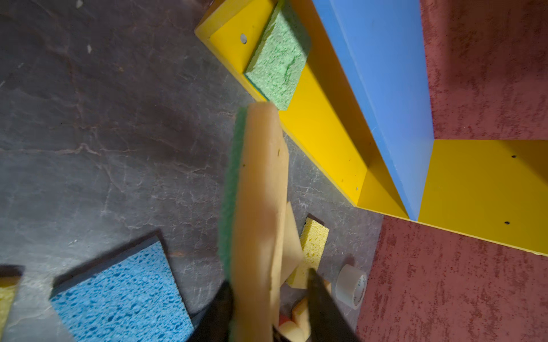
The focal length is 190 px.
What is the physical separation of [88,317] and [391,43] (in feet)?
1.215

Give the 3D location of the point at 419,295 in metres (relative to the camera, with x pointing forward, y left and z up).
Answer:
(0.635, -0.486, -0.389)

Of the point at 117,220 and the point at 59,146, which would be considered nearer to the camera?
the point at 59,146

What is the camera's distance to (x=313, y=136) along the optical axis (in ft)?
1.134

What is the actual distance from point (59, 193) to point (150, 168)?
6.3 cm

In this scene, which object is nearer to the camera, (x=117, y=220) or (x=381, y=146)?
(x=117, y=220)

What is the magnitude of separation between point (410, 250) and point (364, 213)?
0.282 metres

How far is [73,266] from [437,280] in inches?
34.63

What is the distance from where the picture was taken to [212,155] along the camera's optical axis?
0.233 m

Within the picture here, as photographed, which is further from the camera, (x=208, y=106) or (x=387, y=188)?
(x=387, y=188)

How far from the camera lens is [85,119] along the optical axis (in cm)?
15.5

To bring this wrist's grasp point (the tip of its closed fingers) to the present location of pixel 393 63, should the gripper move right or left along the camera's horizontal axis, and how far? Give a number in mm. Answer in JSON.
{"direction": "right", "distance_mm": 138}

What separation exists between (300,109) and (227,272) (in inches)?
10.73

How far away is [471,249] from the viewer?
60.6 cm

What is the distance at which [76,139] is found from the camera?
152mm

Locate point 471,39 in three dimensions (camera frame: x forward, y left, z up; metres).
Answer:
(0.394, -0.408, 0.249)

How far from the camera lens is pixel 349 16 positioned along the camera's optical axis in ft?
0.467

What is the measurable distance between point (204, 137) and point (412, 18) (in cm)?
30.2

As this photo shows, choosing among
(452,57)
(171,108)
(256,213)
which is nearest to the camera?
(256,213)

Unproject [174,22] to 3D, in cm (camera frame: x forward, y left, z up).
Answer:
(19.1, 9.6, 13.7)

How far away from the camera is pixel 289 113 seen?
0.976 feet

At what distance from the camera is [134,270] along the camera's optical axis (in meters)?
0.175

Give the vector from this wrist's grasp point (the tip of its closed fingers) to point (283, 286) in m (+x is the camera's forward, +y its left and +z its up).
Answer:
(0.258, -0.022, -0.149)

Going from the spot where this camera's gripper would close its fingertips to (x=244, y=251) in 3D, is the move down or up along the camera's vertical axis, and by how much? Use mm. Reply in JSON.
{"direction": "up", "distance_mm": 19}

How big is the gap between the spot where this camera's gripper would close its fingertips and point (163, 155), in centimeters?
16.3

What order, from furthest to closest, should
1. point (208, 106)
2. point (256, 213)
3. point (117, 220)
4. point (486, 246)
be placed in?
point (486, 246) > point (208, 106) > point (117, 220) > point (256, 213)

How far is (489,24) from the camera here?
1.190ft
